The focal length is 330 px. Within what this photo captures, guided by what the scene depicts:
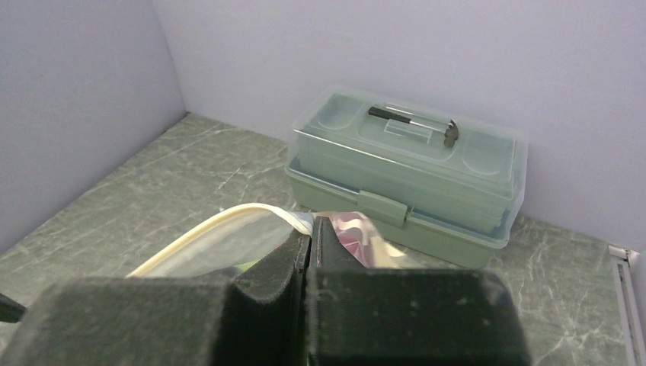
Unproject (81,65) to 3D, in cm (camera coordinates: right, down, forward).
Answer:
(-53.4, -25.1, 70.6)

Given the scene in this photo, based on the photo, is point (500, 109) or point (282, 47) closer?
point (500, 109)

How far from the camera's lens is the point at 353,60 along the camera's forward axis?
675 millimetres

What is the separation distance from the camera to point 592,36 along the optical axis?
0.48m

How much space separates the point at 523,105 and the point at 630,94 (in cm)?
14.3

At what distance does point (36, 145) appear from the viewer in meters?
0.67

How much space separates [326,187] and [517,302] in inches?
15.91

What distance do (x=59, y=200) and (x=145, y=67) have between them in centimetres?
38.1

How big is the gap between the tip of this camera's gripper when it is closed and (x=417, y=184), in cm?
44.0

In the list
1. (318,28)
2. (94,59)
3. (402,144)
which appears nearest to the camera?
(402,144)

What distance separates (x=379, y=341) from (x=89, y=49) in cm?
91.1

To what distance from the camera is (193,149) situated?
0.88 metres

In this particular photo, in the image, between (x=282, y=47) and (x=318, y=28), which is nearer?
(x=318, y=28)

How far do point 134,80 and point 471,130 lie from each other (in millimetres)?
803

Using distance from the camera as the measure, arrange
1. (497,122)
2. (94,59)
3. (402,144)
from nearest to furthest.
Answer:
1. (402,144)
2. (497,122)
3. (94,59)

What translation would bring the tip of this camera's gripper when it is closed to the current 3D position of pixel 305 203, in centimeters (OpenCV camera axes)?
(-4.5, 3.1, 57.7)

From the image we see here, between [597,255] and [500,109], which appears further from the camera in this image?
[597,255]

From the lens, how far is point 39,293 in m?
0.59

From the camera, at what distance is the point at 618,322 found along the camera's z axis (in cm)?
56.3

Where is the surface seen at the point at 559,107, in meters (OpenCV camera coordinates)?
(0.396, -0.126, 0.562)

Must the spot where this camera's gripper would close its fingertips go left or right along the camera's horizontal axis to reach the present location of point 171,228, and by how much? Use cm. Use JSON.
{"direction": "left", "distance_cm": 33.0}

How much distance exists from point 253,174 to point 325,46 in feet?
1.13

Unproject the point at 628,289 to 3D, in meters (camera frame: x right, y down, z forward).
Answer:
(0.560, 0.202, 0.612)

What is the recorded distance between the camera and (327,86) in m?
0.72

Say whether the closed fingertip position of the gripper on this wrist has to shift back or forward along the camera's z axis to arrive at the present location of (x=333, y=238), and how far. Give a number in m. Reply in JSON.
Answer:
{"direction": "back", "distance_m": 0.037}

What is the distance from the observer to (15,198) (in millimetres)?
666

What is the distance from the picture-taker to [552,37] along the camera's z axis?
0.51m
